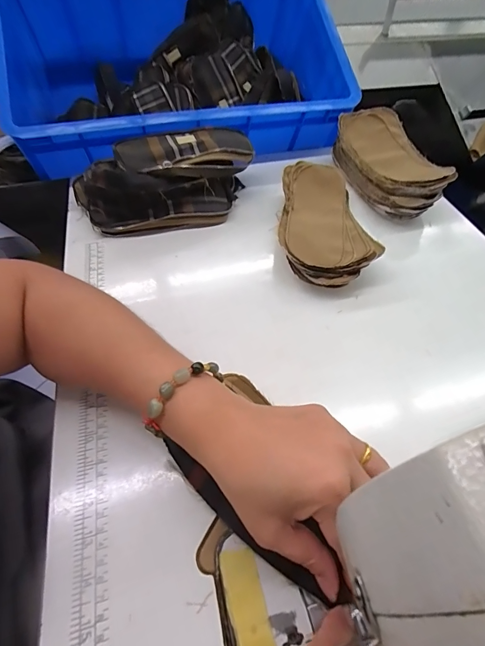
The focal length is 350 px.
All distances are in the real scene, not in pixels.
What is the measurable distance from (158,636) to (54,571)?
82 millimetres

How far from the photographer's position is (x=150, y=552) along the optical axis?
0.818ft

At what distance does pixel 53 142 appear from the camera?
19.28 inches

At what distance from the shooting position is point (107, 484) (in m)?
0.276

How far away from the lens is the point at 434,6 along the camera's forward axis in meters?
0.855

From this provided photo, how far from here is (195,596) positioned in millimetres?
234

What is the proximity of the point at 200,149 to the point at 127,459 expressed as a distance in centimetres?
37.5

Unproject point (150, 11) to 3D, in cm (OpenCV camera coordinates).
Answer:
(-19.2, -65.0, 73.6)

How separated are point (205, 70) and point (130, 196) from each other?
37.1 cm

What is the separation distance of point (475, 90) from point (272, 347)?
0.863 meters

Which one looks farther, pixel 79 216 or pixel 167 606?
pixel 79 216

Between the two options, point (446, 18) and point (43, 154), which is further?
point (446, 18)

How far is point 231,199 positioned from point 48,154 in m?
0.270

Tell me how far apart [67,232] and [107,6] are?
22.15 inches

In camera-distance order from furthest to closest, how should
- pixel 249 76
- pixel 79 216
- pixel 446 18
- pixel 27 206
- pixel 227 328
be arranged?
pixel 446 18 → pixel 249 76 → pixel 27 206 → pixel 79 216 → pixel 227 328

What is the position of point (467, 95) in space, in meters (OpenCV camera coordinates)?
(0.524, -0.529, 0.821)

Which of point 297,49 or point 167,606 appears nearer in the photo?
point 167,606

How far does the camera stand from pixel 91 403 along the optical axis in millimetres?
317

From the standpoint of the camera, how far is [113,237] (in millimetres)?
454

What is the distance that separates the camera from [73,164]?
529 mm

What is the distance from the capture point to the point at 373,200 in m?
0.485

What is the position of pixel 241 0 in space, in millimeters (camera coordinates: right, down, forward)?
(-2, -608, 664)

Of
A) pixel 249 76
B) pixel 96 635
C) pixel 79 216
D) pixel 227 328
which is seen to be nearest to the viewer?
pixel 96 635
